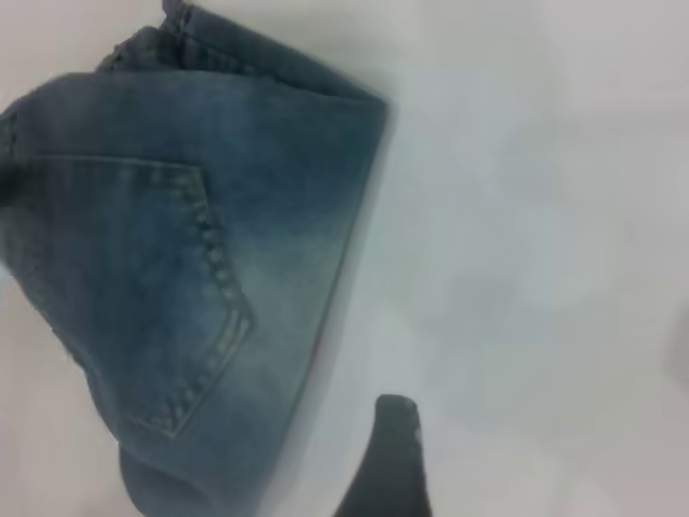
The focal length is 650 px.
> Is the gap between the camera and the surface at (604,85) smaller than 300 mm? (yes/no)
yes
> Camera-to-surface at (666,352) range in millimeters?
Depth: 217 mm.
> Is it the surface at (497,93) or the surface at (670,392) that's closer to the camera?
That would be the surface at (670,392).
